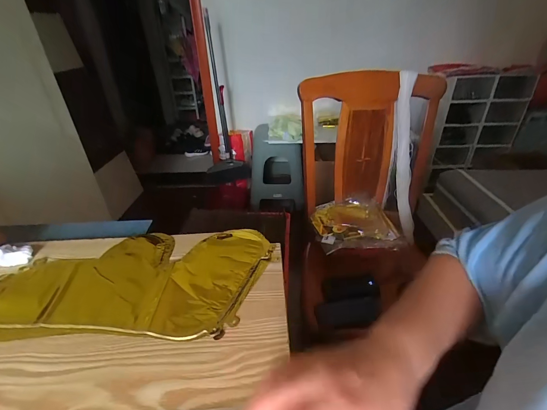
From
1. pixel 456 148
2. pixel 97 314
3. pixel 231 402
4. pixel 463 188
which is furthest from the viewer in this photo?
pixel 456 148

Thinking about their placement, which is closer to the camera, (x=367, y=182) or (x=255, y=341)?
(x=255, y=341)

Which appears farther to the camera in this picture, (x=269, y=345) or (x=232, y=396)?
(x=269, y=345)

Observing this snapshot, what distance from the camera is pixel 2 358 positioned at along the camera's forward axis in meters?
0.356

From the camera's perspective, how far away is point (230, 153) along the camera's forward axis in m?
2.147

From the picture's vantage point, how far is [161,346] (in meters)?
0.362

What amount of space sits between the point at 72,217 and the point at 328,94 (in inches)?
57.29

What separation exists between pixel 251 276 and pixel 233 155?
1.810m

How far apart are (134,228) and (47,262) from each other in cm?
16.0

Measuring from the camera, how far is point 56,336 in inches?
14.93

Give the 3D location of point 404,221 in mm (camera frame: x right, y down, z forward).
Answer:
(493, 63, 1081)

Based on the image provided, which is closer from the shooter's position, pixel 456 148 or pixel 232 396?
pixel 232 396

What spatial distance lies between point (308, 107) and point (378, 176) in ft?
1.293

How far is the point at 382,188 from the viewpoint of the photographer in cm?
116.3

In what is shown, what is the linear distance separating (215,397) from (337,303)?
55.8 centimetres

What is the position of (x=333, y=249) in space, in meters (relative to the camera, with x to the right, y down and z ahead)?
(0.188, 0.139, 0.892)

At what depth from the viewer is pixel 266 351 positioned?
1.153ft

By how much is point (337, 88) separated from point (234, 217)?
57.5cm

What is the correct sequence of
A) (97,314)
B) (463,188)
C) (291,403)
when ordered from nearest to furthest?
1. (291,403)
2. (97,314)
3. (463,188)

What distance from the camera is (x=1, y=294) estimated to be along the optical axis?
431mm

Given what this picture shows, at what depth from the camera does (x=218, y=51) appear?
1.465 metres

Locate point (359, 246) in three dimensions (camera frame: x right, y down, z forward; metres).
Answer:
(0.270, 0.130, 0.894)

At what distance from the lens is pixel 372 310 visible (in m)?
0.805
